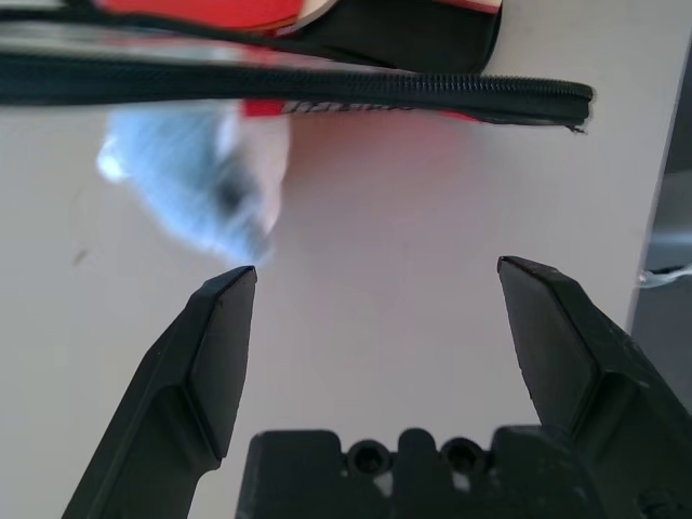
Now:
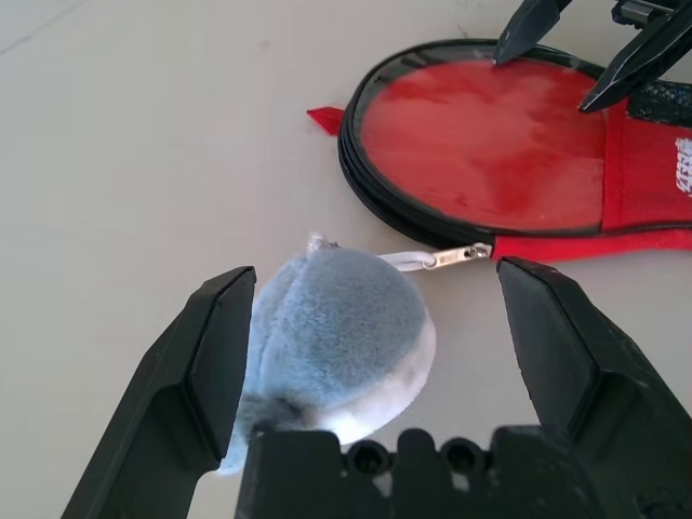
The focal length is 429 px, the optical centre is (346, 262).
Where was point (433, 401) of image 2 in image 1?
[363, 221]
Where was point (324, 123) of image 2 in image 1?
out of view
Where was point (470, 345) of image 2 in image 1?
[399, 174]
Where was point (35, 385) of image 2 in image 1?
out of view
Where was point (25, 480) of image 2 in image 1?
out of view
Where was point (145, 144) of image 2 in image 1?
out of view
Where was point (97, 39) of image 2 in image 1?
out of view
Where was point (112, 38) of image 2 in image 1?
out of view
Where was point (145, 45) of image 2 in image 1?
out of view
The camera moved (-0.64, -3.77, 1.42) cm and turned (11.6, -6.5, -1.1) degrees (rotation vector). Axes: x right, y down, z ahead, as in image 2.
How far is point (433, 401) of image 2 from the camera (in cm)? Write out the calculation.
Same point in image 1: (363, 221)
Lens distortion: small
Corrected for the turn = (363, 221) rotated by (-11.6, 6.5, 1.1) degrees = (412, 309)
Disparity in y = 309 - 401 = -92 px
Pixels from centre = 309 - 262 = 47 px
Depth = (focal length * move down - pixels from centre * move ahead) / disparity = (429 * (-3.77) - 47 * 1.42) / (-92) = (-1617.33 - 66.74) / (-92) = -1684.07 / (-92) = 18.3 cm
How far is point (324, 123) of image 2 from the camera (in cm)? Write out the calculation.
Same point in image 1: out of view, so can't triangulate
Depth by eye: about 27.7 cm
